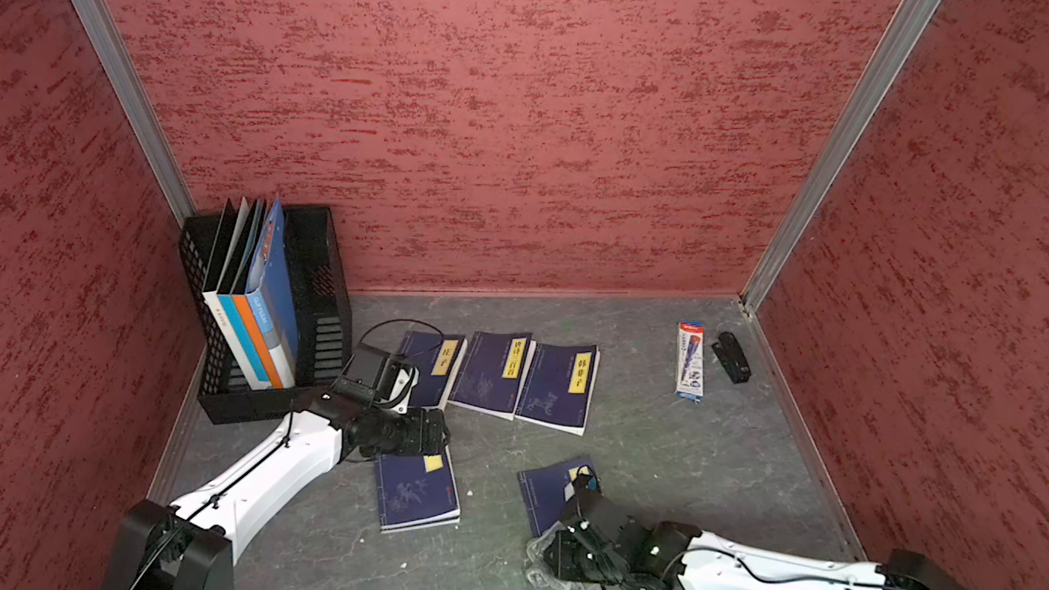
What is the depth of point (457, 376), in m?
1.087
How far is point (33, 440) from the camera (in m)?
0.719
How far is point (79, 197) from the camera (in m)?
0.802
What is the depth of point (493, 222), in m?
1.111
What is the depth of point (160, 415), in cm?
102.9
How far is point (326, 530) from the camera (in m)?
0.899
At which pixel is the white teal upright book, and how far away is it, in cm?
(222, 306), 81.6 cm
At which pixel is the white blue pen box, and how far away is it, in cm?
(689, 378), 108.0 cm
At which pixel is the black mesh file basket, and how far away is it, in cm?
(264, 283), 80.7 cm
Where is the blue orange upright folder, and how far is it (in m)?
(267, 306), 0.836 m
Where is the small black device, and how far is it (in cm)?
(727, 349), 109.5 cm
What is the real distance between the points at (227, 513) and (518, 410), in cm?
64.6
